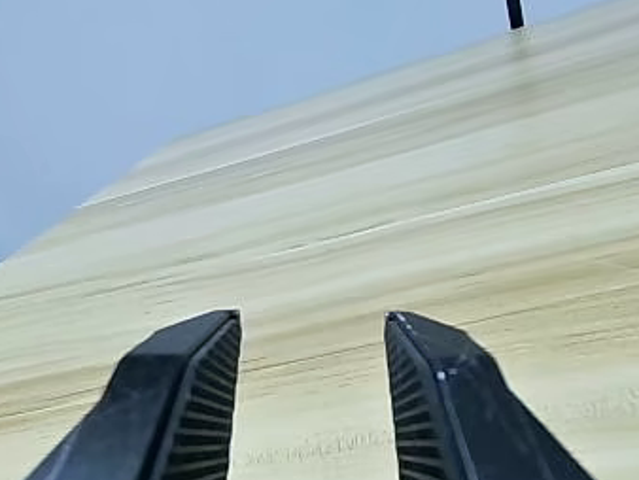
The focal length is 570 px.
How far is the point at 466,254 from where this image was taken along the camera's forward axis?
0.242 m

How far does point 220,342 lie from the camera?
8.3 centimetres

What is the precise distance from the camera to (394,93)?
0.632 m

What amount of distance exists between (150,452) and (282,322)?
178mm

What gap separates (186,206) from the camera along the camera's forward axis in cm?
47.2

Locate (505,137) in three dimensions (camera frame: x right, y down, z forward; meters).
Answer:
(0.120, -0.065, 0.374)

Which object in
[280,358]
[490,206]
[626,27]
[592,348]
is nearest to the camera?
[592,348]

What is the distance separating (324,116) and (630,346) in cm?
52.5

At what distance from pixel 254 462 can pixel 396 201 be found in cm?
19.9

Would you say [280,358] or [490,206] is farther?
[490,206]

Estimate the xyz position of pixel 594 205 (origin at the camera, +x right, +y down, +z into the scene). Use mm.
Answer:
(117, -15, 245)

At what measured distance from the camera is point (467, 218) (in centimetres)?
27.5

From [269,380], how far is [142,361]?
13.1 centimetres

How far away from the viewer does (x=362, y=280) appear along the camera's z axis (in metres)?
0.250

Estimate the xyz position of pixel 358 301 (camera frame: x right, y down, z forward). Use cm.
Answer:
(1.6, 2.6, 23.4)

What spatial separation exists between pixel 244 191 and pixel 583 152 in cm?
25.0

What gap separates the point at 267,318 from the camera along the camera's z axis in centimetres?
24.5

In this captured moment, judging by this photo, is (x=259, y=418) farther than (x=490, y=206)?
No

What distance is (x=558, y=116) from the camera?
37.8 cm

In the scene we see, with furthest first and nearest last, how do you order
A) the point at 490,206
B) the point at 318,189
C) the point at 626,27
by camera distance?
1. the point at 626,27
2. the point at 318,189
3. the point at 490,206

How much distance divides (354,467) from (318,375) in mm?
49

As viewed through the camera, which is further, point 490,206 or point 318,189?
point 318,189

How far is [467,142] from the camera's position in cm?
38.7
